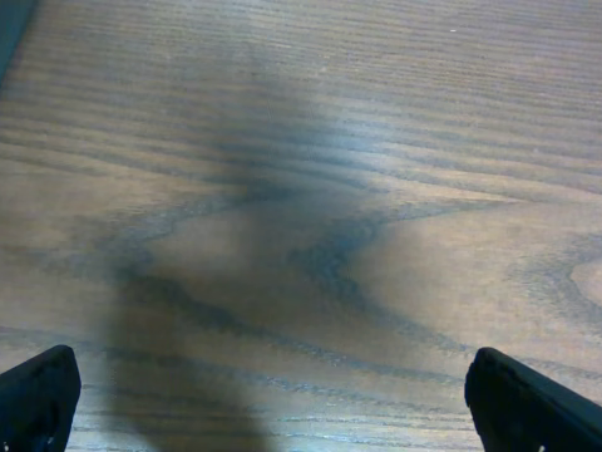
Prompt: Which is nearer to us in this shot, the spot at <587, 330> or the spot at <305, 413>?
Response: the spot at <305, 413>

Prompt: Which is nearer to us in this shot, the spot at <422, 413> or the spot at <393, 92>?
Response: the spot at <422, 413>

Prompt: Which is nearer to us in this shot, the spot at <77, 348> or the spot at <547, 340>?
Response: the spot at <77, 348>

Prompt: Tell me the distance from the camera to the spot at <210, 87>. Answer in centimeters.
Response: 19.3 cm

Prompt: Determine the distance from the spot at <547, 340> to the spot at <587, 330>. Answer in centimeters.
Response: 2.1 cm

